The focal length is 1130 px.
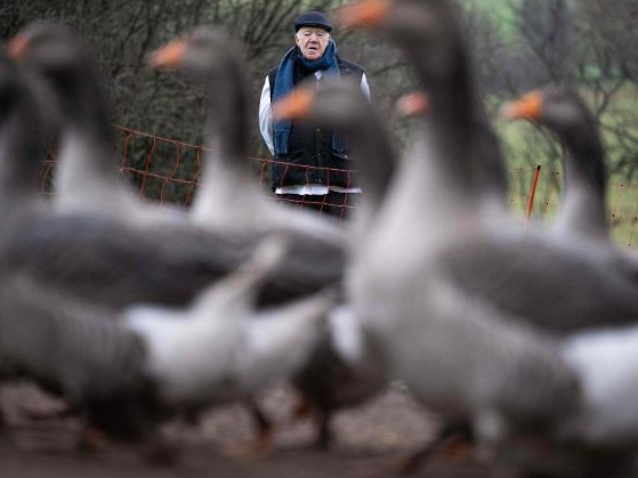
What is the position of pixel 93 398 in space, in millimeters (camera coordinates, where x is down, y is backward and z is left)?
(668, -4749, 945)

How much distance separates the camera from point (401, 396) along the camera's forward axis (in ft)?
25.2

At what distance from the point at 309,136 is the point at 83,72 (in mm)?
4471

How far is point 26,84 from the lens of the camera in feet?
18.1

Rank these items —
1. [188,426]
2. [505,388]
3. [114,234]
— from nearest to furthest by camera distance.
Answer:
[505,388]
[114,234]
[188,426]

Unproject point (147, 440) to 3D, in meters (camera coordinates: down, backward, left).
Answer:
(0.87, -4.89, 0.74)

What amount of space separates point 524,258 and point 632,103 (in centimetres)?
2195

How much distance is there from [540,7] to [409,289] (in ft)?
76.1

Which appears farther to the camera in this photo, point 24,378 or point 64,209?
point 24,378

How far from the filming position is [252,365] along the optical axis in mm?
4919

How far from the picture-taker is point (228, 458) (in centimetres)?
529

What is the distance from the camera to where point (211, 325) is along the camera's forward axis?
4.68 m

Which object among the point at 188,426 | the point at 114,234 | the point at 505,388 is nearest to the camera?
the point at 505,388

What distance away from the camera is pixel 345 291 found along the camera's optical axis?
17.5 ft

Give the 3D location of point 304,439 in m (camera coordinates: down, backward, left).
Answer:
(1.09, -6.12, 0.08)

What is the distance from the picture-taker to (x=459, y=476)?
5.31 meters

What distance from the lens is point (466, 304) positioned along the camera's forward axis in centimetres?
409

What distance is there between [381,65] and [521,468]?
1587cm

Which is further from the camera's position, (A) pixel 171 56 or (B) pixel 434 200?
(A) pixel 171 56

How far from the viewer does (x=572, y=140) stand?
6.15 metres

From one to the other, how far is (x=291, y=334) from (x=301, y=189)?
4562 millimetres

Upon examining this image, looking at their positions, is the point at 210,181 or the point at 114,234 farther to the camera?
the point at 210,181

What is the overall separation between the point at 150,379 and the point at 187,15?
13361mm
